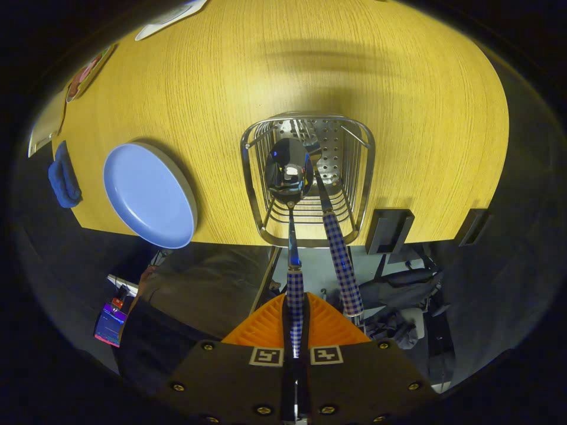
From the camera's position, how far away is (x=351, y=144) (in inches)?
7.34

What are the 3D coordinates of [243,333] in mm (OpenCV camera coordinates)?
(-23, 72, 81)

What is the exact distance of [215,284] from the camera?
373 mm

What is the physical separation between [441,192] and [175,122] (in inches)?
14.66

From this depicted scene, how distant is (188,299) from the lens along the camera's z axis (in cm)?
31.8

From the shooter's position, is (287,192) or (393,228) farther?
(393,228)

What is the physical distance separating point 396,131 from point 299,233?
21.0 cm

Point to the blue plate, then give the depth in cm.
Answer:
(148, 195), 27.1 cm

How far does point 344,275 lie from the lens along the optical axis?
0.12m

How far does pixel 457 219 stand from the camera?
0.715 feet

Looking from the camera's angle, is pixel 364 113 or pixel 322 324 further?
pixel 364 113

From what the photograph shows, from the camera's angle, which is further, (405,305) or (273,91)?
(405,305)

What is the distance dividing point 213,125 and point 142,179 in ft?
0.55

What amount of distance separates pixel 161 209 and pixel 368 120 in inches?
13.20

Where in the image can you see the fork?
[341, 260]

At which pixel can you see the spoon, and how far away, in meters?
[291,195], 0.160 meters

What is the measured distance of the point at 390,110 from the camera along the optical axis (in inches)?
6.16

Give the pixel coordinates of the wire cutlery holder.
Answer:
(365,177)

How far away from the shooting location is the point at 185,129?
202 millimetres

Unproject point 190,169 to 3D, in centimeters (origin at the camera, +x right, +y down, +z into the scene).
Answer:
(-12.8, -6.9, 23.8)

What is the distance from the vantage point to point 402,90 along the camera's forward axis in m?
0.14

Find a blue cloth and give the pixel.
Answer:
(64, 177)
